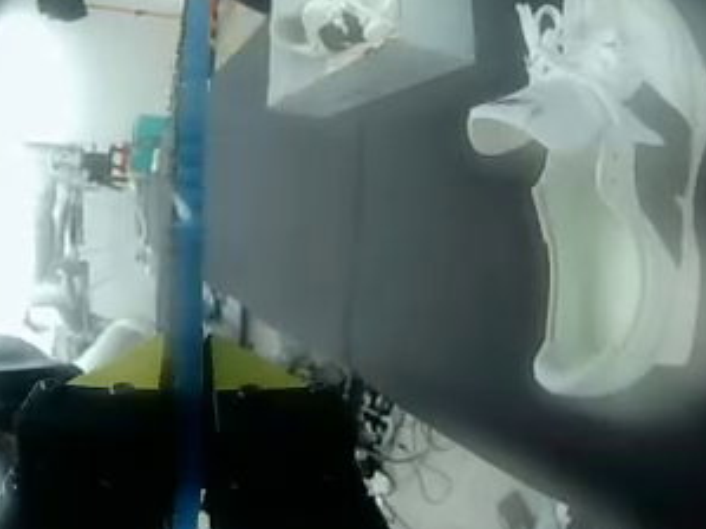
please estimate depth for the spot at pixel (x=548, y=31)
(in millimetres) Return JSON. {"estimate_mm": 277}
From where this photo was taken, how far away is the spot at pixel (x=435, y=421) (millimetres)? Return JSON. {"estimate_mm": 531}
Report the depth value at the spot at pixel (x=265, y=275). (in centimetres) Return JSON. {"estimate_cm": 103.1}
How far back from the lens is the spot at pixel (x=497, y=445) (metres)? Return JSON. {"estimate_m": 0.447}
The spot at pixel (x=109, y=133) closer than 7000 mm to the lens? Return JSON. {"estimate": true}
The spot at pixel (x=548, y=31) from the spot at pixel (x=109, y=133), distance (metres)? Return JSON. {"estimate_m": 4.388}
